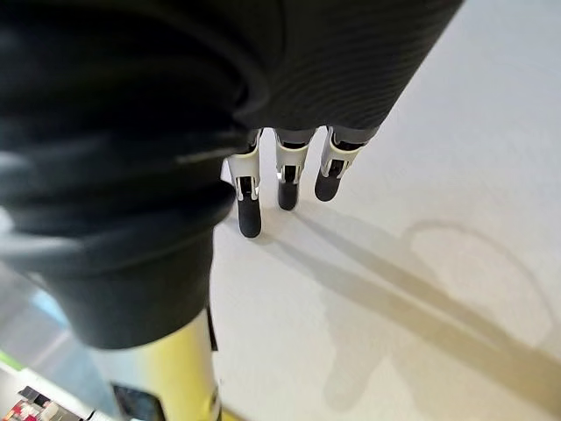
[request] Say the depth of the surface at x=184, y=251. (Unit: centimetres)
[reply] It's roughly 5.7cm from the lens.
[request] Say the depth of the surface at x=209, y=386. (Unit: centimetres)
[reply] It's roughly 7.9cm from the lens.
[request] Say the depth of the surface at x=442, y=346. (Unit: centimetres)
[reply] It's roughly 20.2cm from the lens.
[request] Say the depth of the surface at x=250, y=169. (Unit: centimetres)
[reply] It's roughly 12.8cm from the lens.
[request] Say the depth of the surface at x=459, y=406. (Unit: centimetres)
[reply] It's roughly 19.8cm from the lens.
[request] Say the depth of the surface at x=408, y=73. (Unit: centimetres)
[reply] It's roughly 6.2cm from the lens.
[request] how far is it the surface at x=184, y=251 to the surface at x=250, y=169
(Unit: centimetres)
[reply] It's about 7.8cm.
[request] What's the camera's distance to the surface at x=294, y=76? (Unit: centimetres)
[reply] I'd say 5.8cm.
